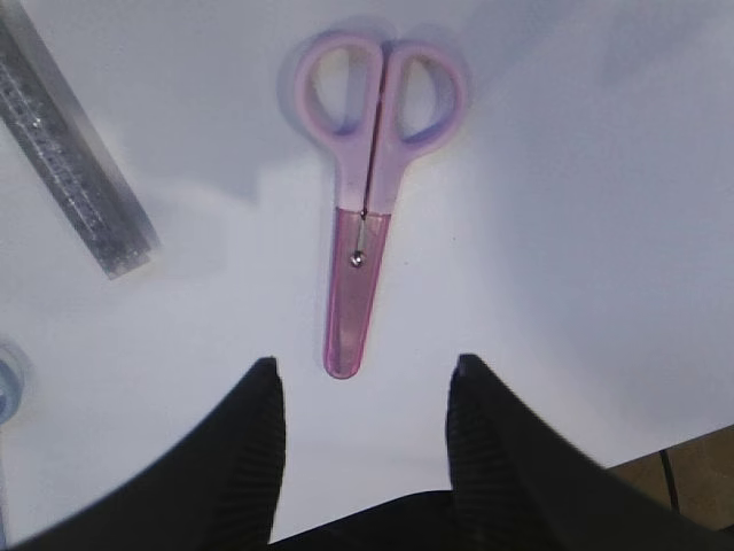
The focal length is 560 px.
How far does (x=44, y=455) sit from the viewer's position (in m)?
0.228

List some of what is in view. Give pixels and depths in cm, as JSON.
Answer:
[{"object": "pink scissors", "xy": [365, 189], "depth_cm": 18.2}]

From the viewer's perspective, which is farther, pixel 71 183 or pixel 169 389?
pixel 169 389

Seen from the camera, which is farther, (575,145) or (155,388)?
(155,388)

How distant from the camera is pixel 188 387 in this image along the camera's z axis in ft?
0.713

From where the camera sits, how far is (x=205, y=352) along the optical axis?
0.211m

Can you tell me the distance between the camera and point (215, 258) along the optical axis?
0.642 ft

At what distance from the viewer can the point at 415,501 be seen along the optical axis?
0.246 m

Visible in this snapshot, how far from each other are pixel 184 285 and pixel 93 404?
0.214 ft

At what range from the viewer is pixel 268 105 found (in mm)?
176

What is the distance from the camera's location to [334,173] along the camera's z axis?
18.5 cm

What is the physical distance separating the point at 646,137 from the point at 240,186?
134 millimetres

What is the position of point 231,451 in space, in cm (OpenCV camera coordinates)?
(-2.0, 2.8, 8.1)

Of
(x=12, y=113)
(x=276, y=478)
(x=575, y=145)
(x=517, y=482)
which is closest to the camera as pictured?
(x=517, y=482)

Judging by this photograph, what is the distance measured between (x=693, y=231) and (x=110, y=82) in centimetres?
19.9

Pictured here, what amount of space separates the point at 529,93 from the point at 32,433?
8.80 inches

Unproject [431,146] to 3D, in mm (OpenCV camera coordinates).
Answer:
(20, -34, 178)

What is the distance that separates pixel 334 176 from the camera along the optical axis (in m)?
0.186
